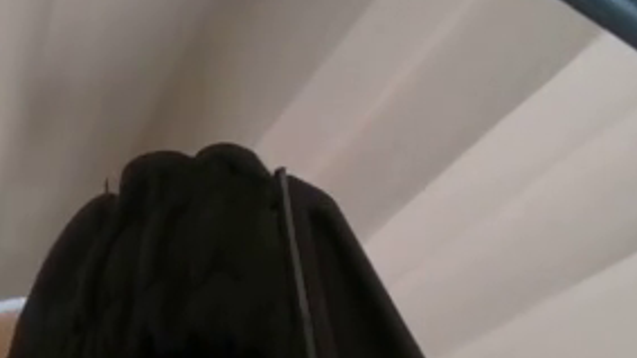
Q: At what distance from the camera does the spot at (298,122) appear (cm)? Roughly is fine.
A: 74 centimetres.
Q: Judging by depth only, is the spot at (521,7) nearer to the viewer than the spot at (156,14)?
A: Yes.
Q: Would you say the spot at (106,142) sits under 70 centimetres away from the camera?
A: No.
